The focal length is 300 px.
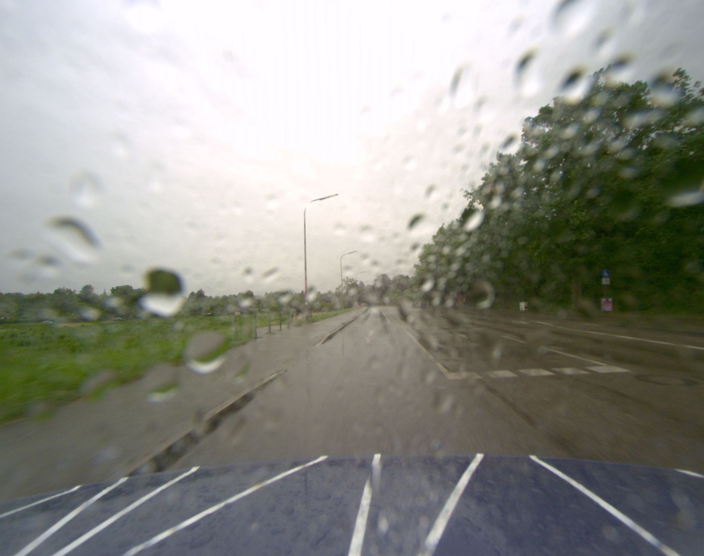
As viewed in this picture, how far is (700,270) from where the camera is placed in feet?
58.2

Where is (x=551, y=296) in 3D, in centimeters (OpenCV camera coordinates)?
(1993, 179, 2848)

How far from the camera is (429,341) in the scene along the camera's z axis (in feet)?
39.0

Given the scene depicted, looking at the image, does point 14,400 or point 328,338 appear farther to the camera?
point 328,338

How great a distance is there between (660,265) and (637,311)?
3428mm

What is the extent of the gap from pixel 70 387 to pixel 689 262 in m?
29.7

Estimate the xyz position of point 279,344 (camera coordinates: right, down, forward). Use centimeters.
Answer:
(-271, 254, 1170)

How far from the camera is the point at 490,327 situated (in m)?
16.4

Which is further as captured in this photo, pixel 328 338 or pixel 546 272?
pixel 546 272

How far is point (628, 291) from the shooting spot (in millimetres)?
21258

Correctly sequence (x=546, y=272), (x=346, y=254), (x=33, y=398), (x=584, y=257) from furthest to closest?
(x=346, y=254) > (x=546, y=272) > (x=584, y=257) > (x=33, y=398)

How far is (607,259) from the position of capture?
20.1 meters

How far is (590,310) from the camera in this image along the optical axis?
2342 centimetres

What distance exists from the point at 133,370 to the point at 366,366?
4.94m

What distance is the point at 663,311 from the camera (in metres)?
18.1

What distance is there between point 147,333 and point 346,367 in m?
47.5

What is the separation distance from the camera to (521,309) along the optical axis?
28.9 metres

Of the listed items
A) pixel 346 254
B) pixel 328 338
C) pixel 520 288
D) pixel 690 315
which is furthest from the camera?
pixel 346 254

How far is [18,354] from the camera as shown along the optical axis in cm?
2935

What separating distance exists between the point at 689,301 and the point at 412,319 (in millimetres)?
18926

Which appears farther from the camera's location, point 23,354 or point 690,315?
point 23,354

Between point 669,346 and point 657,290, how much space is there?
15187 mm

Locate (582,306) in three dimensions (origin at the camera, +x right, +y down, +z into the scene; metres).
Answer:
(18.70, 2.27, 22.88)
